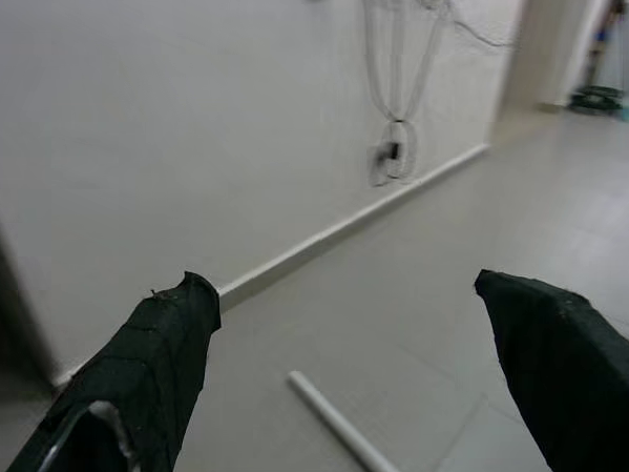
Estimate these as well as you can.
How far is pixel column 141, row 471 from me, looking through this camera? Tell me briefly. Answer: That's 6.6 cm.
how far away is pixel column 502, row 345 from the camera in this shot
Tell me briefly. Answer: 9.4 cm.
From where this photo was taken, how far away is pixel column 150, row 312? Tell me briefly. Answer: That's 8.0 cm.
Which is more close to camera, pixel column 360, row 415 or pixel column 12, row 245? Tell me briefly. Answer: Pixel column 12, row 245.
Find the depth of pixel column 50, row 292. Tell me briefly. Answer: It's about 84.8 cm away.
Please tell me the depth of pixel column 374, row 57 as seen from the camera. Tell me briefly. Answer: It's about 130.3 cm away.
Kindly provide the distance between pixel column 141, row 471 and pixel column 150, row 312. Tell me briefly. Answer: Roughly 2.7 cm in a straight line.
